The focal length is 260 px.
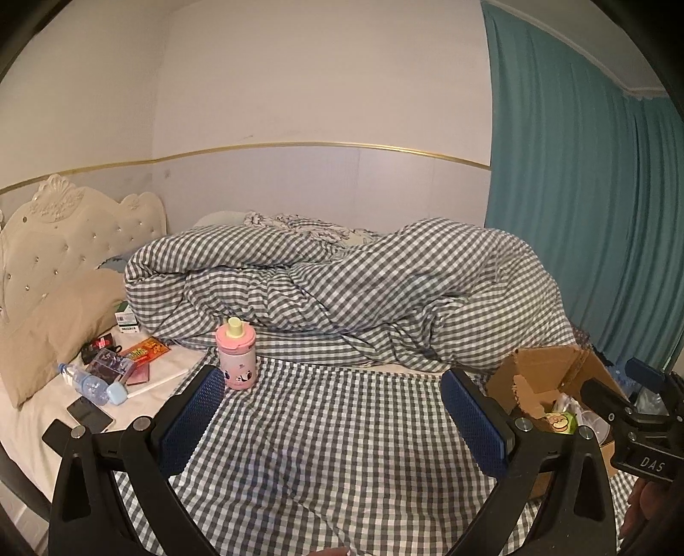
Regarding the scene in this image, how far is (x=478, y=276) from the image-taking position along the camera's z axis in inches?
21.98

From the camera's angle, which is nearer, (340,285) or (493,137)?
(340,285)

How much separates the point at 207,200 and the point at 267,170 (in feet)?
1.410

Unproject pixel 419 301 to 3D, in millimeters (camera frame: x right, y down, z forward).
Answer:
(189, 18, 550)

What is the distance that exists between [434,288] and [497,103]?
1351mm

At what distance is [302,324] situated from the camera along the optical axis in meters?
0.578

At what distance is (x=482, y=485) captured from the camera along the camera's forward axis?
1.014ft

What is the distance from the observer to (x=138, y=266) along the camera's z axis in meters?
0.517

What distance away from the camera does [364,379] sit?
58.0cm

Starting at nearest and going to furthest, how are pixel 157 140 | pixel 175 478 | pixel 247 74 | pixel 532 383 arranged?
pixel 175 478 → pixel 532 383 → pixel 247 74 → pixel 157 140

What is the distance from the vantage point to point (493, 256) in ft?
1.855

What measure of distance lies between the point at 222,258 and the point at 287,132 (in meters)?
0.982

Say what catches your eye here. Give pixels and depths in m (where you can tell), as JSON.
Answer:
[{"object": "red-orange packet", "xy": [145, 350], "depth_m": 0.591}, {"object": "pink bottle", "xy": [236, 357], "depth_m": 0.490}, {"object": "pillow", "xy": [56, 325]}, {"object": "bunched checked duvet", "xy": [342, 291], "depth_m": 0.548}, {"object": "cream headboard", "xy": [51, 244]}, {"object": "plastic water bottle", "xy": [92, 385]}]

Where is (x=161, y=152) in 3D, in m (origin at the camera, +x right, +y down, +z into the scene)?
(-1.130, -0.925, 1.291)

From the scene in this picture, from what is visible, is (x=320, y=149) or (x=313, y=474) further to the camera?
(x=320, y=149)

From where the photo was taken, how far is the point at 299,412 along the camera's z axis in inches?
19.12

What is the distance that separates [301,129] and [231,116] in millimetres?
443

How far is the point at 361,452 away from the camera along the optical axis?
1.319 feet
